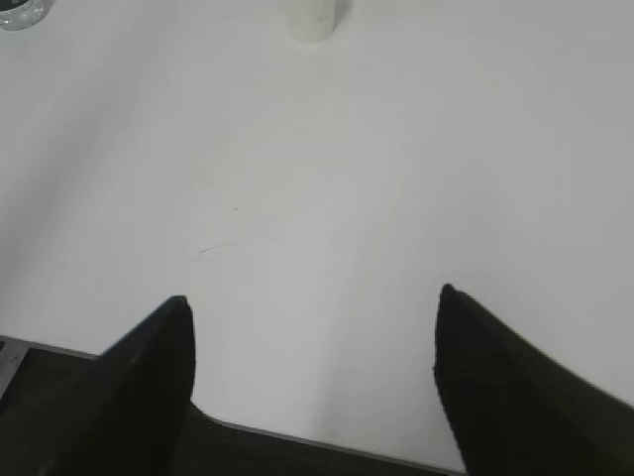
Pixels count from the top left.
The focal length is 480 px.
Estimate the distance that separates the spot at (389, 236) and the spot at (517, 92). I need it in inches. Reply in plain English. The segment joining the spot at (389, 236) and the spot at (517, 92) has a length of 8.2 in.
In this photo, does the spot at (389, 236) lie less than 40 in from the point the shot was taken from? yes
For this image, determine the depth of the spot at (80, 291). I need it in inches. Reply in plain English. The camera sees the spot at (80, 291) at a depth of 14.6 in.
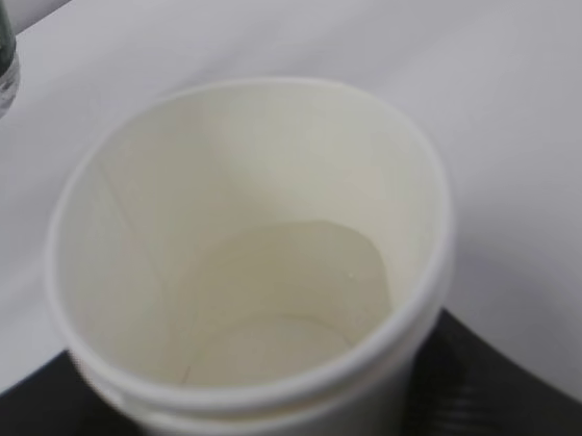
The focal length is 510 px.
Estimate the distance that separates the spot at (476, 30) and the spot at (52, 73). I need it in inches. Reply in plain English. The segment joining the spot at (476, 30) and the spot at (52, 73) has a length of 15.3 in.
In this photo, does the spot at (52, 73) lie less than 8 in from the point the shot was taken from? no
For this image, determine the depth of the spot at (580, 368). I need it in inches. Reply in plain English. The camera sees the spot at (580, 368) at a depth of 6.0 in.
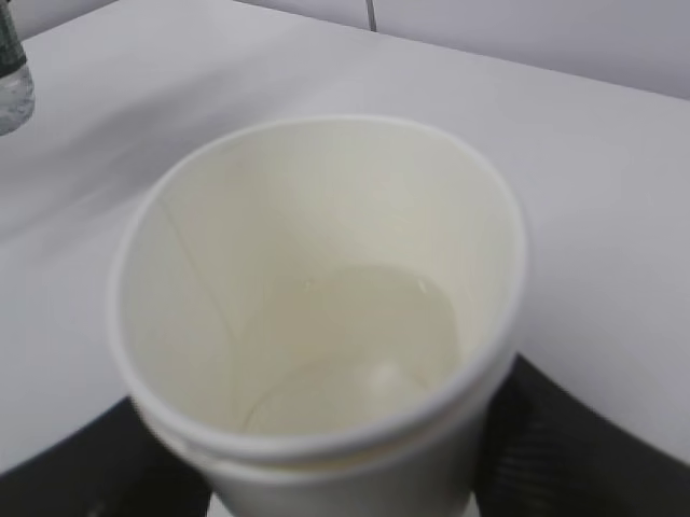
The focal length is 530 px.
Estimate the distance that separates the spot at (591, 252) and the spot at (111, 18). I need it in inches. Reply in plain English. The segment joining the spot at (591, 252) and the spot at (111, 18) has a length of 24.2 in.
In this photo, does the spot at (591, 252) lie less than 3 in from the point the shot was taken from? no
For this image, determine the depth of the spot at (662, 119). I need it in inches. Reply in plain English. The camera sees the spot at (662, 119) at a depth of 10.8 in.
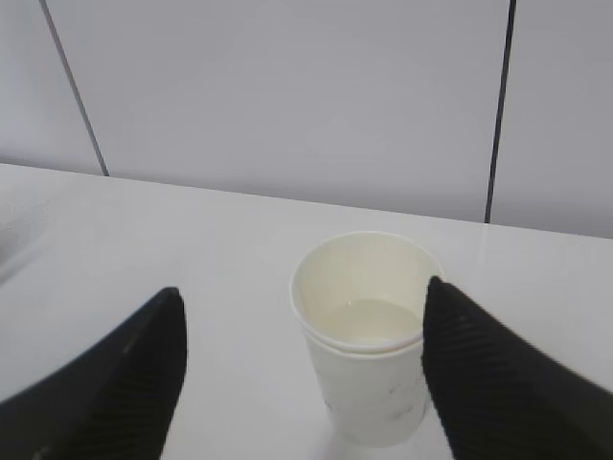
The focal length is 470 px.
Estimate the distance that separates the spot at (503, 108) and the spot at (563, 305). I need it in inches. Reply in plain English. The segment joining the spot at (503, 108) and the spot at (563, 305) has a length of 5.6 in.
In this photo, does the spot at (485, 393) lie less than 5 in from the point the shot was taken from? yes
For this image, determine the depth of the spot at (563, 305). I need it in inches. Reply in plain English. The camera sees the spot at (563, 305) at a depth of 11.8 in.
